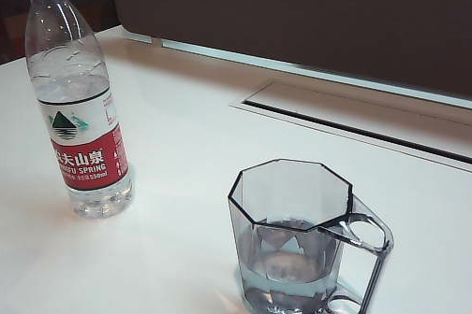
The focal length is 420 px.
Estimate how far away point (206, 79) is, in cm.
72.5
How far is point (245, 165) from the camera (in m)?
0.499
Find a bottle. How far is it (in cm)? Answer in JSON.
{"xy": [66, 60], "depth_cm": 34.4}
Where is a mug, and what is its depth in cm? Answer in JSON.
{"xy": [294, 208], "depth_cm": 32.9}
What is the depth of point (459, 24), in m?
0.528
